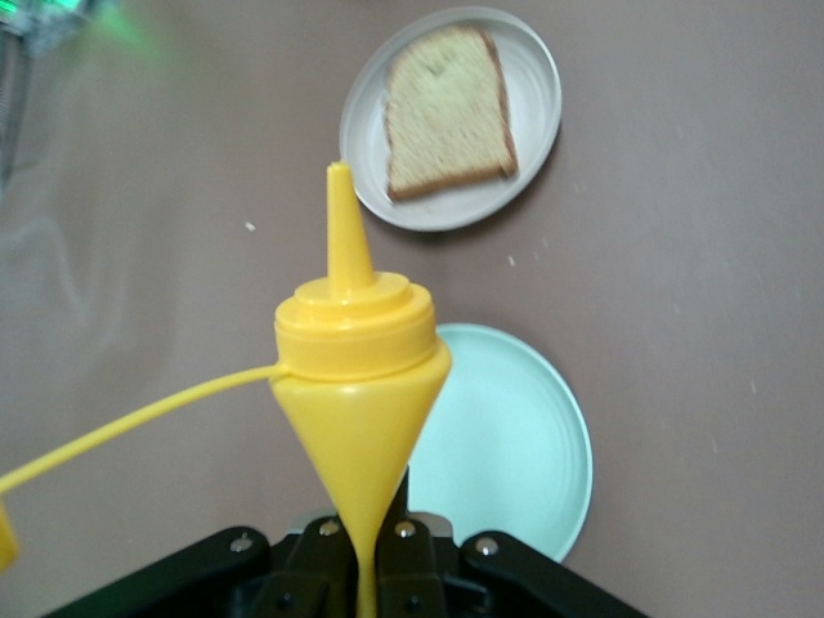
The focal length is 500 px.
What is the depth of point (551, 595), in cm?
9.3
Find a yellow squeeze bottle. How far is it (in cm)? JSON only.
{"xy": [362, 353], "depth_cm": 10.8}
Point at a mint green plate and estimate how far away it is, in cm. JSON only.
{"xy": [502, 457], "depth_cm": 37.6}
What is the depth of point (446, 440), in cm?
39.6
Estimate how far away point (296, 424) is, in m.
0.116
